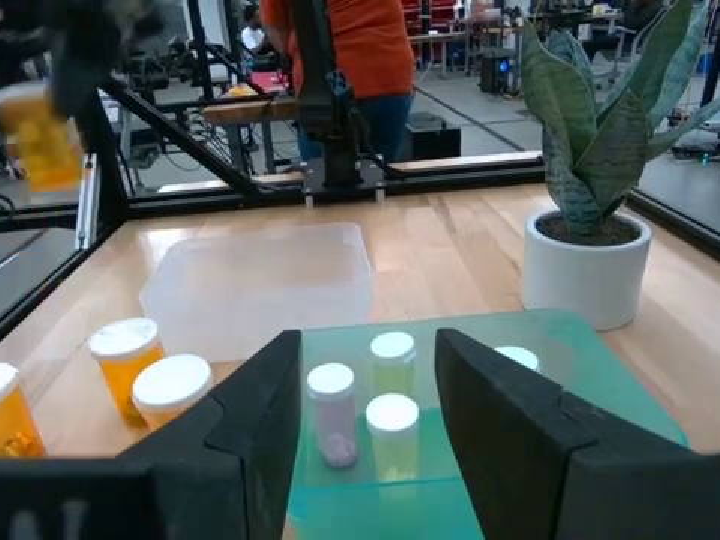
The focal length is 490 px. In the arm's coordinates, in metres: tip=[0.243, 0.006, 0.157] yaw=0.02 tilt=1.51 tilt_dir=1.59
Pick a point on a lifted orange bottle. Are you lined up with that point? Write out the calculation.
Lifted orange bottle: pixel (41, 132)
Spot straight below the gripper: below the picture
Error right in the picture ≈ -0.195 m
Error up in the picture ≈ 0.233 m
Picture right, in the arm's axes = (cos(yaw), sin(yaw)) = (cos(0.02), sin(0.02)) = (1.000, 0.020)
Picture up, in the arm's axes = (-sin(yaw), cos(yaw)) = (-0.020, 1.000)
Move = error right × picture right + error up × picture up = -0.195 × (1.000, 0.020) + 0.233 × (-0.020, 1.000) = (-0.200, 0.229) m
New position = tip + move = (0.243, 0.006) + (-0.200, 0.229) = (0.043, 0.235) m
Distance to move = √((-0.200)² + 0.229²) = 0.304 m
Lined up (within 0.02 m)? 0.304 ≥ 0.02, so no
